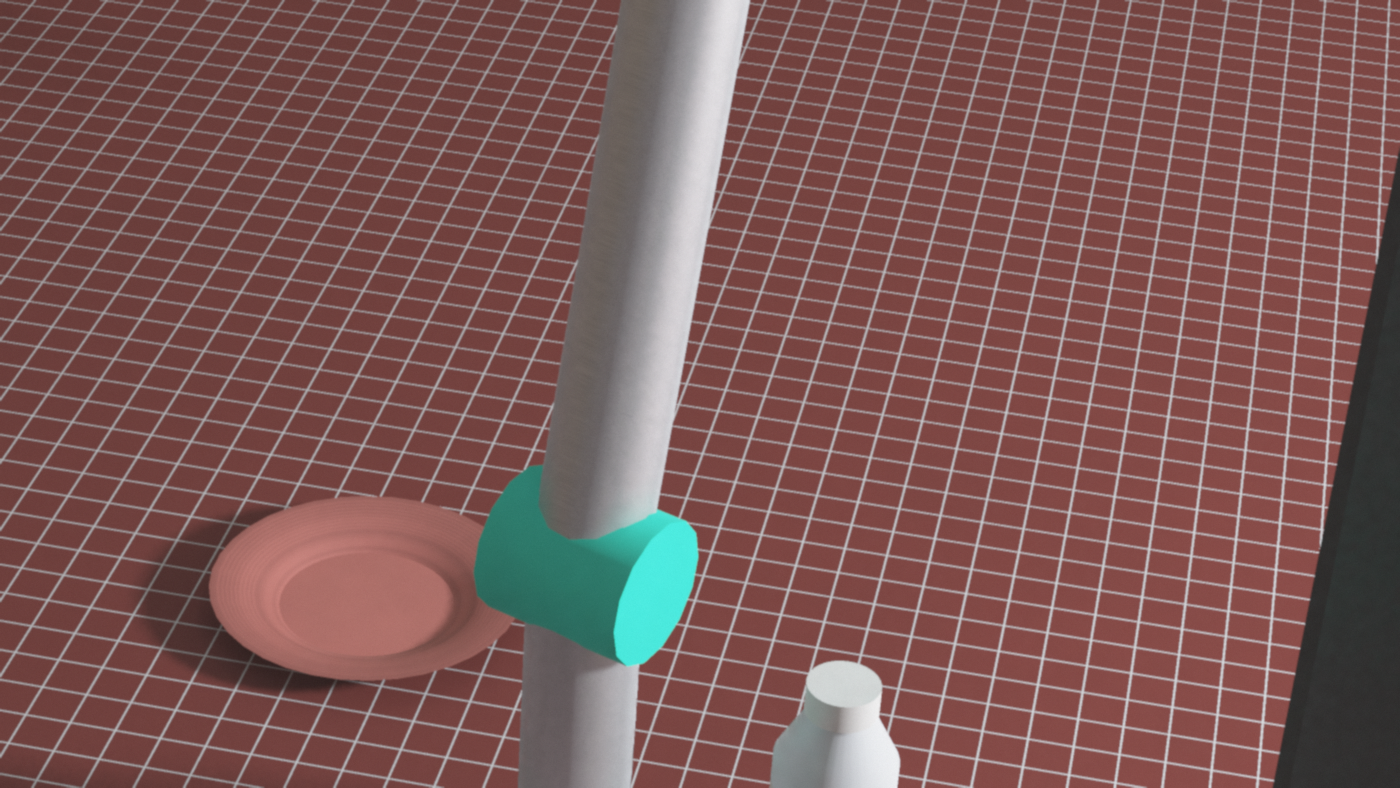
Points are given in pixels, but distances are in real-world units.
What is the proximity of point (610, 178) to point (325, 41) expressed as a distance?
33.61 inches

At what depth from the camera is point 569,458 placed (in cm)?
124.8

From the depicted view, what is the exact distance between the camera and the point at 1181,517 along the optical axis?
164.9 cm

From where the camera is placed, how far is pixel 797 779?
1320mm

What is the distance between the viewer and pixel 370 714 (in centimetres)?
147.7

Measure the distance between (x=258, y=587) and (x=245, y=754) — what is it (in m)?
0.11

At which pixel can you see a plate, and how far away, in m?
[356,589], 1.548 m

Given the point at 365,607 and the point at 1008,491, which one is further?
the point at 1008,491

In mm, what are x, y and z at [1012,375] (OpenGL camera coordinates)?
(165, 10, -1751)

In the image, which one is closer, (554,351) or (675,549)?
(675,549)

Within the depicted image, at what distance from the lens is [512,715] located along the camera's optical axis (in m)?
1.48

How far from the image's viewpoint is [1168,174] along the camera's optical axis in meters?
1.95

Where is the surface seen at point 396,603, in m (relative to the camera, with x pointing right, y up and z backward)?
(-0.141, -0.097, -1.541)

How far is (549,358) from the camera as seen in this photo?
1737 millimetres

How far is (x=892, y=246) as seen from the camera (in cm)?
185.9

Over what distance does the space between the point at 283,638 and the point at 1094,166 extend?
662mm

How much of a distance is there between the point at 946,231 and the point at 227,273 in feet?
1.32

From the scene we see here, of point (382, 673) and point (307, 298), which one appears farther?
point (307, 298)
